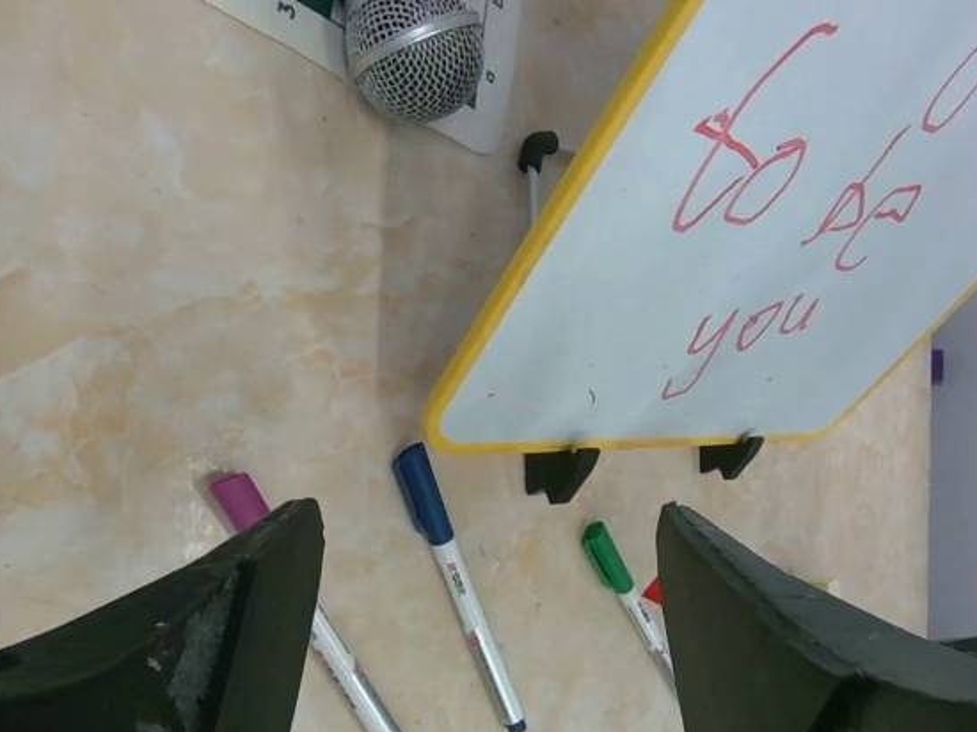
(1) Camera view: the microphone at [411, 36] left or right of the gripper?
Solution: left
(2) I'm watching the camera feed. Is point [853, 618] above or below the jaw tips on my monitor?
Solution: below
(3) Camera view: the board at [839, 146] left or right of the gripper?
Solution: right
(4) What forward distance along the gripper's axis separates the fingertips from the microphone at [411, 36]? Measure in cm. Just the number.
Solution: 18.8
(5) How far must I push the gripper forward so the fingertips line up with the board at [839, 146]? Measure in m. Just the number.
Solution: 0.173
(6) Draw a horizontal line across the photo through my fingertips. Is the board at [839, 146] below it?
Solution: no
